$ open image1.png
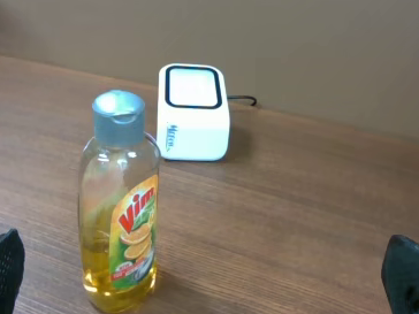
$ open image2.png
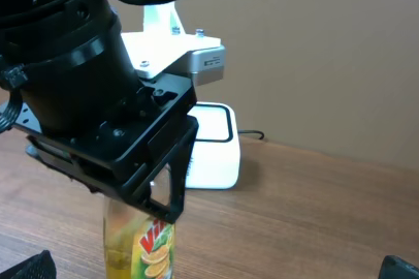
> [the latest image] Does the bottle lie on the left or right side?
Left
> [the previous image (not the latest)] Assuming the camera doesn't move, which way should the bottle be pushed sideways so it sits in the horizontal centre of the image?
Right
